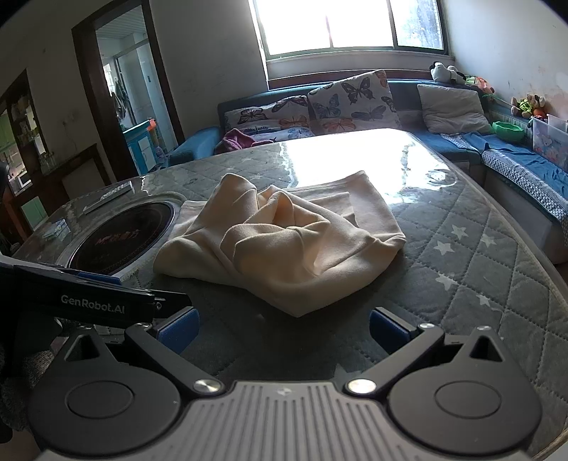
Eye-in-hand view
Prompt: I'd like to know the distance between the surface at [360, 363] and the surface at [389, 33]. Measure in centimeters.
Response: 307.2 cm.

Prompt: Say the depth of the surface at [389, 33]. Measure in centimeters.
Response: 192.3 cm.

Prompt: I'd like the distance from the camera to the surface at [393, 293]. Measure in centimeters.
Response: 21.3 cm.

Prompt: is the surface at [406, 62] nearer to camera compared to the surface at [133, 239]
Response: Nope.

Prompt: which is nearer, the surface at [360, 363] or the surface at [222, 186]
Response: The surface at [360, 363].

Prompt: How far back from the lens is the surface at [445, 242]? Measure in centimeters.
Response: 24.7 cm.

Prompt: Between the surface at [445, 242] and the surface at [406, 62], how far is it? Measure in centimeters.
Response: 279.8 cm.

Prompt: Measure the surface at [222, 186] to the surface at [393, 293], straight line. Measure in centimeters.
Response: 22.1 cm.

